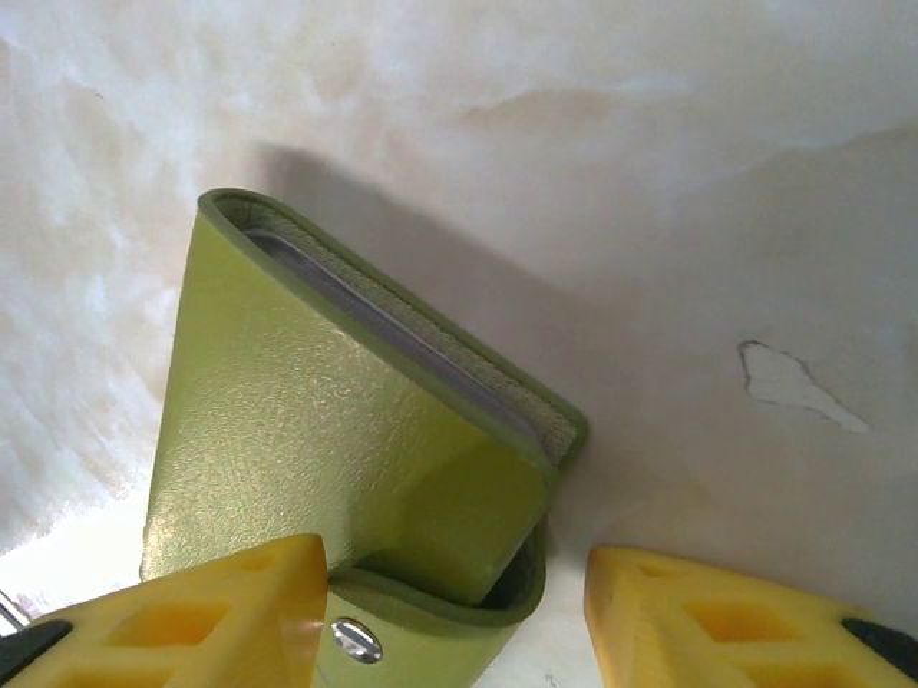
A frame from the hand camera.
From the jaws, how far left or right is the little silver snap (inches)? Answer in a sentence. -> It's 0.7 inches left.
Wrist camera view: which way, up or down, to aim the gripper at the little silver snap? Answer in a sentence. -> It has to go down to point at the little silver snap.
how far sideways is the green card holder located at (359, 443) from the tool tip
Measure in inches. Tell me briefly. -> 0.6 inches left, roughly.
What depth would a depth sensor at the camera report for the little silver snap (inches)? Tell me briefly. -> Around 3.8 inches.
What's the z-distance of the green card holder from the camera (inches)? Tell me briefly. -> Approximately 3.3 inches.
